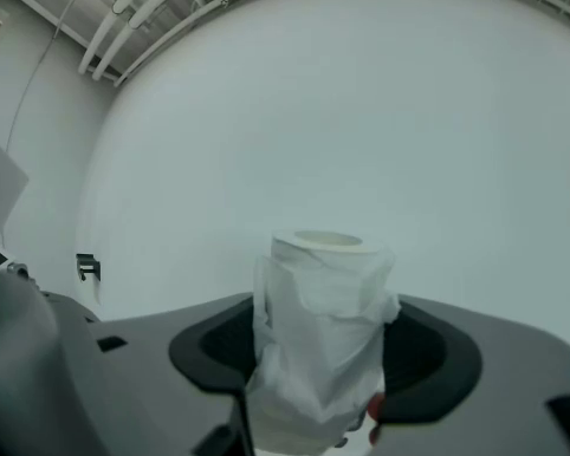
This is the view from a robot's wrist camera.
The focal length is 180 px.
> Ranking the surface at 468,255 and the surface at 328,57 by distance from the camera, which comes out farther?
the surface at 328,57
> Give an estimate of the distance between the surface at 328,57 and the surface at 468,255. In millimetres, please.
approximately 482mm
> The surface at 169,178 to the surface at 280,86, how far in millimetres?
approximately 353mm
